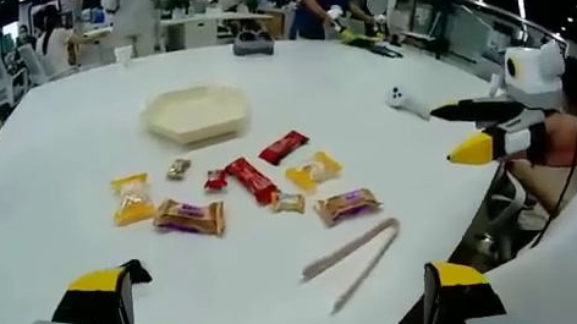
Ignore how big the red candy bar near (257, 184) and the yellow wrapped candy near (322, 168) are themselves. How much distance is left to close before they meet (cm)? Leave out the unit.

3.1

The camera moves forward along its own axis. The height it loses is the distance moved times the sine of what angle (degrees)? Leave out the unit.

36

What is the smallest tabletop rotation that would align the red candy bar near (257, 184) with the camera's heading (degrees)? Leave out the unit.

50

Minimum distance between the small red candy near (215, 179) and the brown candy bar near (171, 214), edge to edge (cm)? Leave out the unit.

3.7

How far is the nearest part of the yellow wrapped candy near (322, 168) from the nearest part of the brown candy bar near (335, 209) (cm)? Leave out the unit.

3.1

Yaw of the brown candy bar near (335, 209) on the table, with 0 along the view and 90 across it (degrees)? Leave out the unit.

61

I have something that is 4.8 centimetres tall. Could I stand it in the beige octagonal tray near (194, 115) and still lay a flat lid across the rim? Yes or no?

No

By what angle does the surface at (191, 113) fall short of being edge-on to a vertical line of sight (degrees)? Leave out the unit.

88

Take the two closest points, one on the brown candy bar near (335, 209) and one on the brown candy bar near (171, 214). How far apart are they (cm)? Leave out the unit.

11.3

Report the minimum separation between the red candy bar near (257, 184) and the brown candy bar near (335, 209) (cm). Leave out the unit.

5.4

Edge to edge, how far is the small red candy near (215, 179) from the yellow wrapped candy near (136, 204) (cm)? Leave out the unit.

7.2

